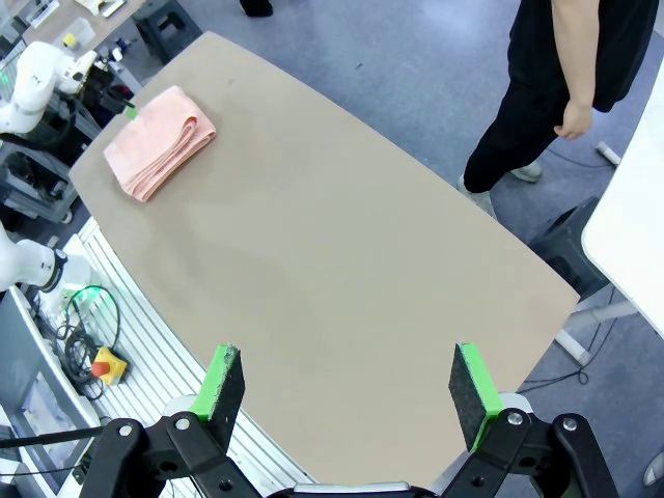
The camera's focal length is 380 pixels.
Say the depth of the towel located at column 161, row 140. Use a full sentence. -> In this image, the depth of the towel located at column 161, row 140 is roughly 0.79 m.
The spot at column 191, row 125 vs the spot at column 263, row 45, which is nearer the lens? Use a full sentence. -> Weighing the spot at column 191, row 125 against the spot at column 263, row 45 for camera distance, the nearer is the spot at column 191, row 125.
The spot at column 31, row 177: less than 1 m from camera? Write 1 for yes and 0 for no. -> 0
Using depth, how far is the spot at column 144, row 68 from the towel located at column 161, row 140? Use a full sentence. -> The 3D distance between the spot at column 144, row 68 and the towel located at column 161, row 140 comes to 1.91 m.
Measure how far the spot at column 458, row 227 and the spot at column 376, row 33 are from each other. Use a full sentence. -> The straight-line distance between the spot at column 458, row 227 and the spot at column 376, row 33 is 1.79 m.
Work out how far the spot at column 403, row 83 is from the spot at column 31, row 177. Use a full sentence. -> In the real scene, the spot at column 403, row 83 and the spot at column 31, row 177 are separated by 2.39 m, point to point.
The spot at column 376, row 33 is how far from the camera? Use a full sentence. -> As far as I can tell, the spot at column 376, row 33 is 1.97 m from the camera.
